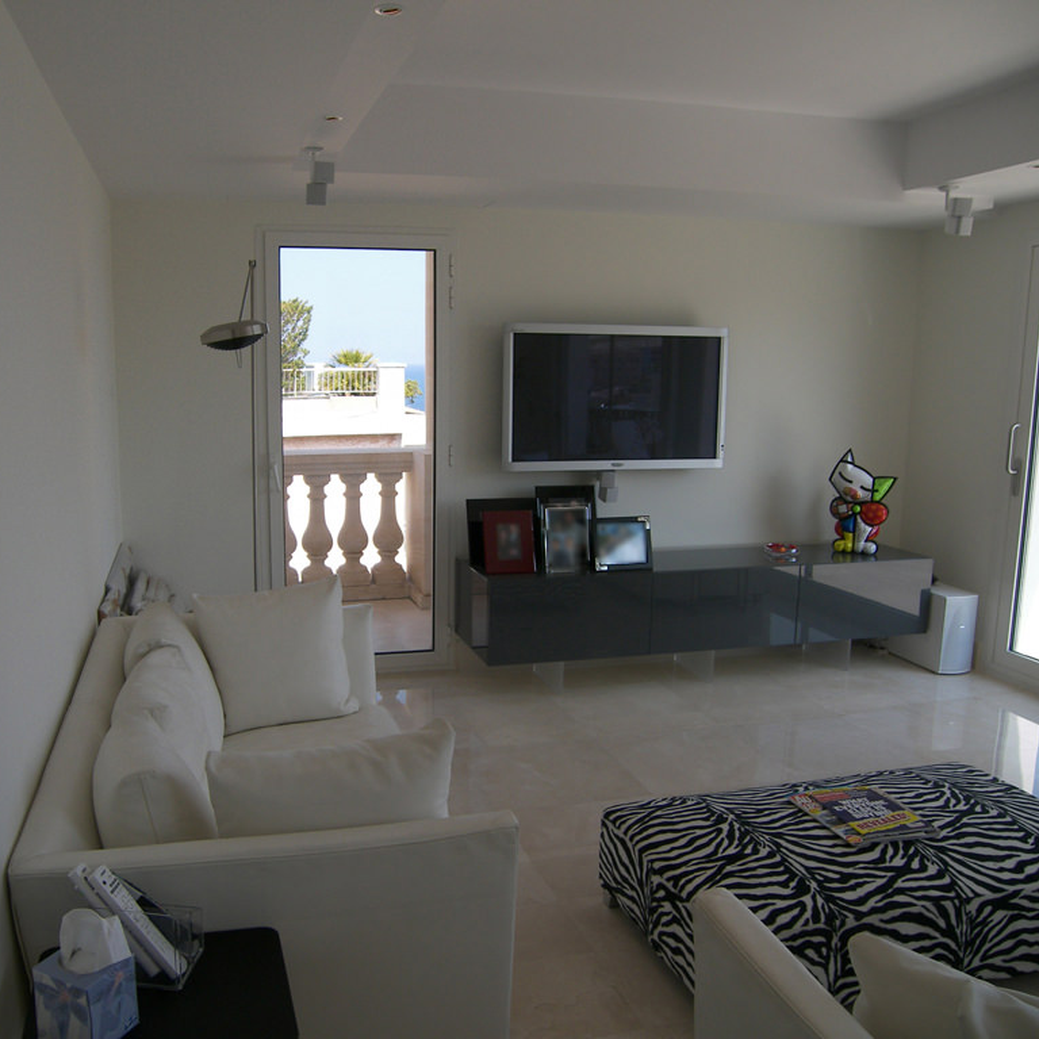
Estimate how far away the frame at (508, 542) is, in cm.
458.6
